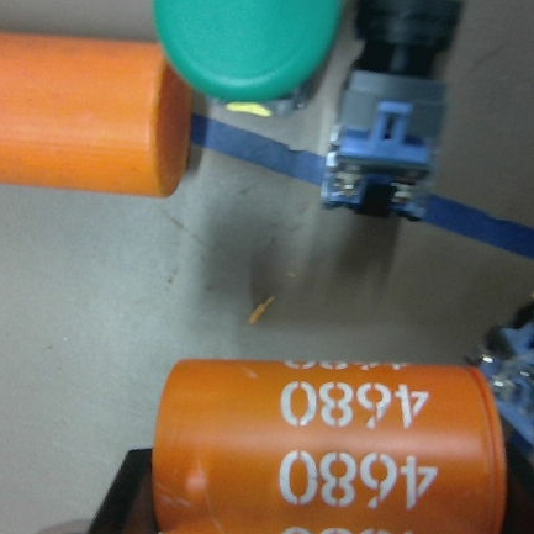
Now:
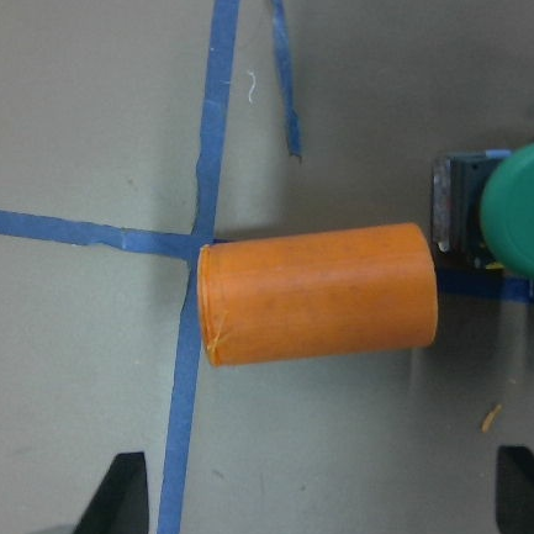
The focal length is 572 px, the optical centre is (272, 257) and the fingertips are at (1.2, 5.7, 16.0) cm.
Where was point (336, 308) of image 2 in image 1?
[32, 117]
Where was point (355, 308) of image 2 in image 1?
[56, 121]
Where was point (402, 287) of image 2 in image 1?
[114, 105]
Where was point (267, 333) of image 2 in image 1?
out of view
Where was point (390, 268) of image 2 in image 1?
[106, 80]
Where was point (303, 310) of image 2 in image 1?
out of view
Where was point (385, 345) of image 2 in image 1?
[104, 184]
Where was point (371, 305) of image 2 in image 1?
[75, 120]
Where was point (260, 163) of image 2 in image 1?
out of view
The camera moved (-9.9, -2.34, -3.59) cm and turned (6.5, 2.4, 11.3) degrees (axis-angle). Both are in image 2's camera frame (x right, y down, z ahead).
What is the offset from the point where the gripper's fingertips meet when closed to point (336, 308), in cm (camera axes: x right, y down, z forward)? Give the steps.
Same point in image 1: (32, 117)
Lens distortion: small
Corrected for the turn = (32, 117) rotated by (-6.5, -2.4, -11.3) degrees = (-9, 234)
Parallax in x = -9 - 336 = -345 px
Pixels from centre = -9 - 272 = -281 px
Depth = (focal length · move right - pixels from centre · move ahead) / parallax = (572 · (-9.9) - (-281) · (-3.59)) / (-345) = (-5662.8 - 1008.79) / (-345) = -6671.59 / (-345) = 19.3 cm
Right of the camera = (x - centre x) · depth / focal length = (336 - 272) · 19.3 / 572 = 2.2 cm
Down from the camera = (y - centre y) · depth / focal length = (308 - 257) · 19.3 / 572 = 1.7 cm
Offset = (right, down, depth) - fingertips = (2.2, 1.7, 19.3) - (1.2, 5.7, 16.0) = (1.0, -4.0, 3.3) cm
Between the fingers? no
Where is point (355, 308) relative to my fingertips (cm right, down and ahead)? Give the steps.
Same point in image 1: (56, 121)
Lens distortion: small
Corrected for the turn = (56, 121) rotated by (-6.5, -2.4, -11.3) degrees = (16, 233)
Parallax in x = 16 - 355 = -339 px
Pixels from centre = 16 - 272 = -256 px
Depth = (focal length · move right - pixels from centre · move ahead) / parallax = (572 · (-9.9) - (-256) · (-3.59)) / (-339) = (-5662.8 - 919.04) / (-339) = -6581.84 / (-339) = 19.4 cm
Right of the camera = (x - centre x) · depth / focal length = (355 - 272) · 19.4 / 572 = 2.8 cm
Down from the camera = (y - centre y) · depth / focal length = (308 - 257) · 19.4 / 572 = 1.7 cm
Offset = (right, down, depth) - fingertips = (2.8, 1.7, 19.4) - (1.2, 5.7, 16.0) = (1.6, -4.0, 3.4) cm
Between the fingers? no
